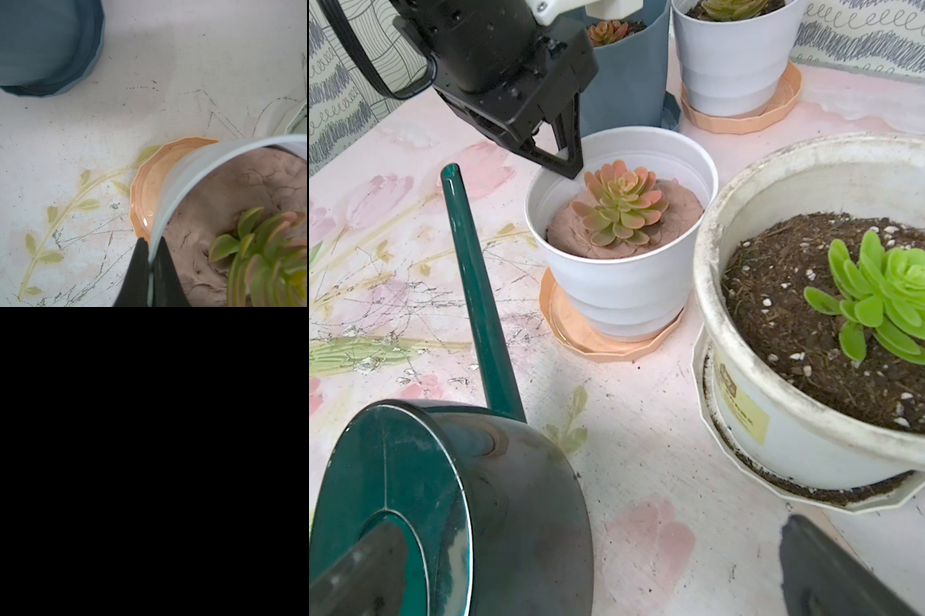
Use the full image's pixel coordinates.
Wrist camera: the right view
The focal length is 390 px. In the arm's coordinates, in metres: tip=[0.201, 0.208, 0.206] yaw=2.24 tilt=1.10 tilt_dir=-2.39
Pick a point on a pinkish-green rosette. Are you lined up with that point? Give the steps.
Pinkish-green rosette: at (620, 204)
Where the gripper would land, going straight down: (640, 588)
Offset right in the image: about 0.009 m (as if seen from straight overhead; perspective puts the point's pixel left of the landing spot)
Offset up in the image: about 0.201 m
Image right, in the arm's axes = (cos(yaw), sin(yaw)) = (cos(2.24), sin(2.24)) = (-0.620, 0.784)
Image up, in the arm's axes = (-sin(yaw), cos(yaw)) = (-0.784, -0.620)
Move = offset right * image right + offset up * image up = 0.009 * (-0.620, 0.784) + 0.201 * (-0.784, -0.620) = (-0.163, -0.118) m
Goal = tip + move = (0.201, 0.208) + (-0.163, -0.118) = (0.038, 0.090) m
Length of the move = sqrt((-0.163)^2 + (-0.118)^2) = 0.201 m
Lined up (within 0.02 m)? 0.201 >= 0.02, so no
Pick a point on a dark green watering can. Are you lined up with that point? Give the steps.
Dark green watering can: at (455, 519)
Where the gripper would land, going straight down: (640, 588)
Offset right in the image: about -0.060 m
Offset up in the image: about 0.013 m
Image right, in the arm's axes = (cos(yaw), sin(yaw)) = (cos(2.24), sin(2.24)) = (-0.620, 0.784)
Image up, in the arm's axes = (-sin(yaw), cos(yaw)) = (-0.784, -0.620)
Move = offset right * image right + offset up * image up = -0.060 * (-0.620, 0.784) + 0.013 * (-0.784, -0.620) = (0.027, -0.055) m
Goal = tip + move = (0.201, 0.208) + (0.027, -0.055) = (0.228, 0.153) m
Length of the move = sqrt(0.027^2 + (-0.055)^2) = 0.061 m
Lined up (within 0.02 m)? 0.061 >= 0.02, so no
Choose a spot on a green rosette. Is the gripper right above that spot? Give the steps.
Green rosette: at (881, 312)
Where the gripper would land, going straight down: (640, 588)
Offset right in the image: about 0.127 m
Offset up in the image: about 0.092 m
Image right, in the arm's axes = (cos(yaw), sin(yaw)) = (cos(2.24), sin(2.24)) = (-0.620, 0.784)
Image up, in the arm's axes = (-sin(yaw), cos(yaw)) = (-0.784, -0.620)
Move = offset right * image right + offset up * image up = 0.127 * (-0.620, 0.784) + 0.092 * (-0.784, -0.620) = (-0.151, 0.043) m
Goal = tip + move = (0.201, 0.208) + (-0.151, 0.043) = (0.050, 0.251) m
Length of the move = sqrt((-0.151)^2 + 0.043^2) = 0.157 m
Lined up (within 0.02 m)? 0.157 >= 0.02, so no
